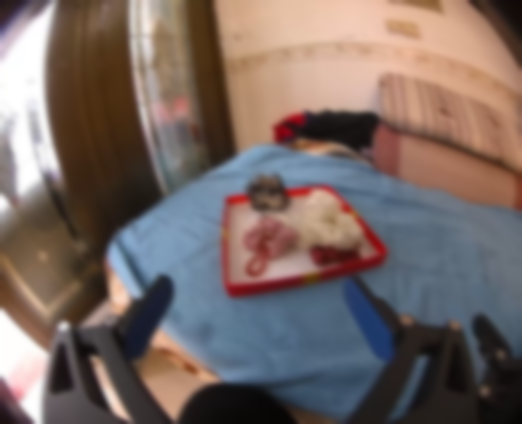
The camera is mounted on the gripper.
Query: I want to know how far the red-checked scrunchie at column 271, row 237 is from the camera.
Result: about 338 mm
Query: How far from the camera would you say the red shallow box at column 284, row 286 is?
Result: about 277 mm
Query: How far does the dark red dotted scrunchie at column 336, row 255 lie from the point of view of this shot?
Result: about 289 mm
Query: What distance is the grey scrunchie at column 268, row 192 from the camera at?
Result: about 423 mm
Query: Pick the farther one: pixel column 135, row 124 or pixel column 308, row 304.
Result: pixel column 135, row 124
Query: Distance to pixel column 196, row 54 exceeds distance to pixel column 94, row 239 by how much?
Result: about 155 mm
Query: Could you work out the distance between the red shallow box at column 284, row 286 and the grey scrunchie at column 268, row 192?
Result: about 212 mm
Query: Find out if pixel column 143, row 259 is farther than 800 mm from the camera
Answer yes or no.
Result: no
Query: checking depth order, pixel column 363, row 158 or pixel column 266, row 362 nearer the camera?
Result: pixel column 266, row 362
